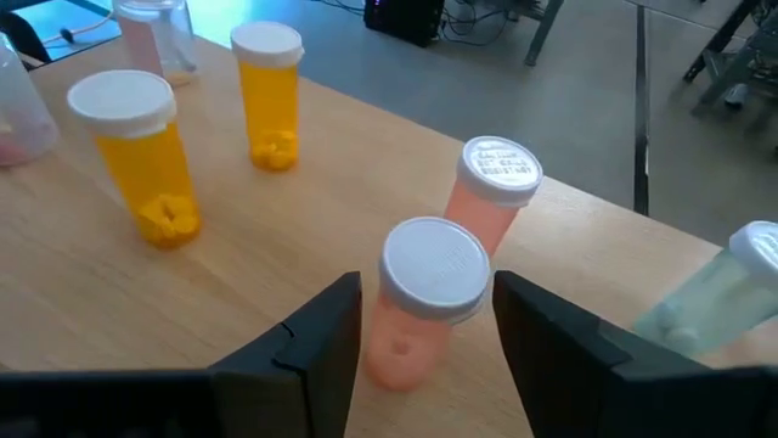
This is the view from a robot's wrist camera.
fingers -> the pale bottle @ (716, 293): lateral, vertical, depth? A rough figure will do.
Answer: Right 9cm; down 1cm; forward 2cm
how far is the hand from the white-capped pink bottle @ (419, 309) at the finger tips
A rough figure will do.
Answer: 2cm
